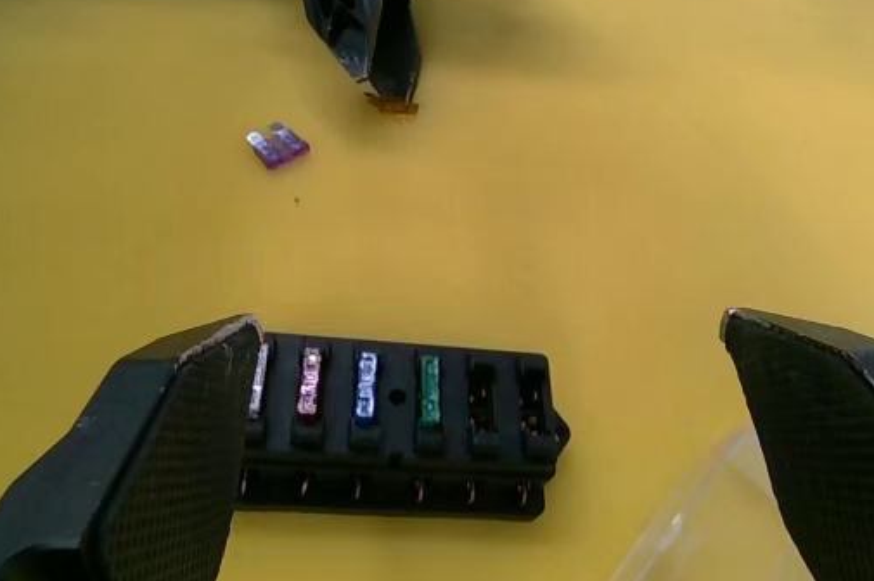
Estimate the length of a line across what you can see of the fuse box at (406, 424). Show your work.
Real span ≈ 4.5 cm
Edges: (400, 511), (413, 345)
Span in the image = √((413 - 400)² + (511 - 345)²) = 167 px
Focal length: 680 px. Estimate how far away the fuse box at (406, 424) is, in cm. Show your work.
Distance = focal length · real span / span in the image = 680 · 4.5 / 167 = 18.3 cm
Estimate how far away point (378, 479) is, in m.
0.184
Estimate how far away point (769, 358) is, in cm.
9.1
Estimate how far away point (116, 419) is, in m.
0.066
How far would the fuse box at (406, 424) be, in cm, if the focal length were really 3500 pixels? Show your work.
Distance = focal length · real span / span in the image = 3500 · 4.5 / 167 = 94.3 cm
